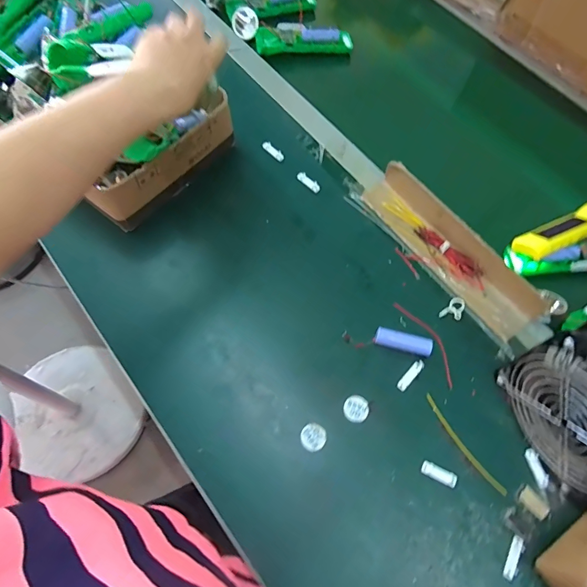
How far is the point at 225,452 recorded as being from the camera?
0.43 meters

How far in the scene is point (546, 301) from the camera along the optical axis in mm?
491

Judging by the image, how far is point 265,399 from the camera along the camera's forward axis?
452 millimetres

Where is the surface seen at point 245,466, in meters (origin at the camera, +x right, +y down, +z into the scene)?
(-0.050, 0.182, 0.421)

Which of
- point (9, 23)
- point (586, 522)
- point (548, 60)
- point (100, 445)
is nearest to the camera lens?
point (586, 522)

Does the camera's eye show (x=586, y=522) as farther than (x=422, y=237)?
No

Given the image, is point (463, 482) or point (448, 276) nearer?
point (463, 482)

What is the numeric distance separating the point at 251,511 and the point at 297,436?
8.6cm

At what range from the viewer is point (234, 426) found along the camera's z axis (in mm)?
438

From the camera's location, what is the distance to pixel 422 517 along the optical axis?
399 mm

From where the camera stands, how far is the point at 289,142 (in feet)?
2.07

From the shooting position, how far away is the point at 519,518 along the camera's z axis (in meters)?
0.40

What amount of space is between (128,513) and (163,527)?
35mm

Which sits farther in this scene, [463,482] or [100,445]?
[100,445]

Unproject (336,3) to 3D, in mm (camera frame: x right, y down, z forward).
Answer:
(115, -764, 1117)

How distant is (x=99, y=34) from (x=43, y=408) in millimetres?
965

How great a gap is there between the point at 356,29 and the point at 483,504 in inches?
45.96

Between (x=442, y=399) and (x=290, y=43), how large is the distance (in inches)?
25.16

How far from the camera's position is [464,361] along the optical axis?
47.5 centimetres

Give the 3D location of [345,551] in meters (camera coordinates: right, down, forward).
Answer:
(0.052, 0.257, 0.390)

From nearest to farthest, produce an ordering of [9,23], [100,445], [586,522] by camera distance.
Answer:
[586,522] < [9,23] < [100,445]

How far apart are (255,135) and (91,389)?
896mm

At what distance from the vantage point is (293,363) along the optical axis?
1.550 feet
